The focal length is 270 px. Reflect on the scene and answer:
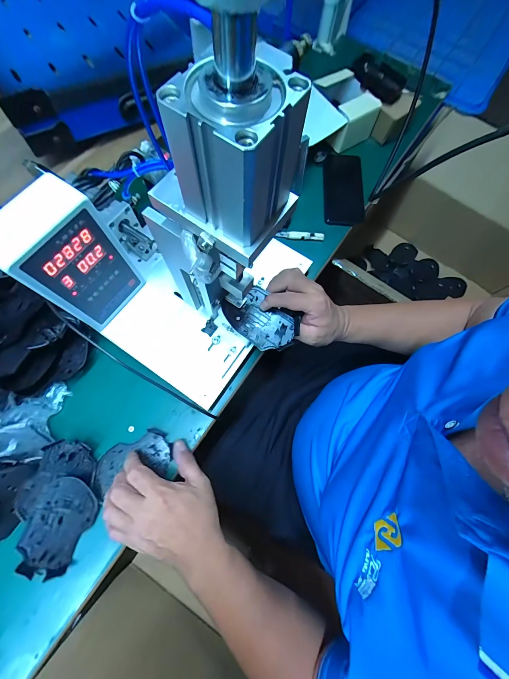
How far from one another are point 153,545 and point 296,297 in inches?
14.03

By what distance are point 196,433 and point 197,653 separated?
0.277m

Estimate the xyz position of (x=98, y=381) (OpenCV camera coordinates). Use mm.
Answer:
(-244, 66, 428)

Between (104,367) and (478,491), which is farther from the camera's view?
(104,367)

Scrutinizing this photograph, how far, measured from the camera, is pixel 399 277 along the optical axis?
89.5 centimetres

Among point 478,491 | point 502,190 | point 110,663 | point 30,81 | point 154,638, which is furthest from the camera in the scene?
point 502,190

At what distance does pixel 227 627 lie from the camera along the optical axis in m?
0.304

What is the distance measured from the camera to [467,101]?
0.745 meters

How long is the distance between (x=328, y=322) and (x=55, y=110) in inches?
22.47

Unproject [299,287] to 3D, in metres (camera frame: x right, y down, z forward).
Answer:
(0.065, -0.075, 0.400)

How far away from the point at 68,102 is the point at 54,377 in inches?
17.98

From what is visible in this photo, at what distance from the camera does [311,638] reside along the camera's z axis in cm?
31.5

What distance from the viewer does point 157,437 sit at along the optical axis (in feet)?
1.337

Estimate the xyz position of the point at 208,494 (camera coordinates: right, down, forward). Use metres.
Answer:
(-0.060, 0.202, 0.358)

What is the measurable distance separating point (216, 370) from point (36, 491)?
281 mm

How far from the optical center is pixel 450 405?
0.249m

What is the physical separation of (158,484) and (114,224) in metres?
0.368

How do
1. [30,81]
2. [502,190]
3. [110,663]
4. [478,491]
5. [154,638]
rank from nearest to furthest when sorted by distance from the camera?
[478,491], [110,663], [154,638], [30,81], [502,190]

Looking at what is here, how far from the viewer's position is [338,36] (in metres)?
0.740

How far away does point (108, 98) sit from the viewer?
1.592 ft

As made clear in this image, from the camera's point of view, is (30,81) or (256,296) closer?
(256,296)

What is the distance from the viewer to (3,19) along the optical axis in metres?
0.620
